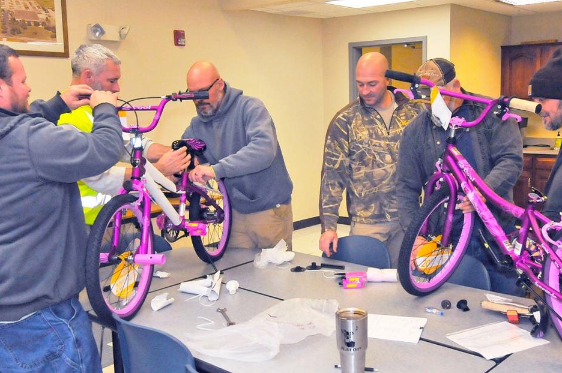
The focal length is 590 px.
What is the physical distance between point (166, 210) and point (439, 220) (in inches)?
47.7

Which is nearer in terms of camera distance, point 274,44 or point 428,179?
point 428,179

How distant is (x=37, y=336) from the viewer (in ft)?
6.34

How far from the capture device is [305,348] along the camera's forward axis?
6.29 feet

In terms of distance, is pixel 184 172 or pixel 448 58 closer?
pixel 184 172

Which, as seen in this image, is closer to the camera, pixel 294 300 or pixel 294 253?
pixel 294 300

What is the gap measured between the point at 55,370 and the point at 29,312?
0.21 m

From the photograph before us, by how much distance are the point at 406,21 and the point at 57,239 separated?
5.16 meters

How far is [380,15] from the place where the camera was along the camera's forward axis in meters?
6.42

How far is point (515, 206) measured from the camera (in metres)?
2.00

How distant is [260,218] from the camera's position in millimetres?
3191

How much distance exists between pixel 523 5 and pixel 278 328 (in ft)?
18.4

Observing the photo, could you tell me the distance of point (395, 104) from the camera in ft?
10.4

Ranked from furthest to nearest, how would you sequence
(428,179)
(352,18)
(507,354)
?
1. (352,18)
2. (428,179)
3. (507,354)

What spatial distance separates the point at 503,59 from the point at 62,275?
6479mm

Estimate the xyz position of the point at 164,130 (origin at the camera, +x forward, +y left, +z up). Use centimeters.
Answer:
(553, 109, 53)

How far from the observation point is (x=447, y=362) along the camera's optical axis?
1755mm

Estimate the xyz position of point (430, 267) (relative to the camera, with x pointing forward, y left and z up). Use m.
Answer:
(2.32, -0.60, -0.33)

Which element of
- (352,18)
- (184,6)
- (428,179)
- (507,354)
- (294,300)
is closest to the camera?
(507,354)

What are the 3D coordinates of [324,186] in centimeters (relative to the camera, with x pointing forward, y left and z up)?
(315, -24, 0)

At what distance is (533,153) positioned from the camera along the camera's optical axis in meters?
6.78

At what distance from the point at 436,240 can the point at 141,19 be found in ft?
12.6

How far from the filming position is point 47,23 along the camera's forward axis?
458 cm
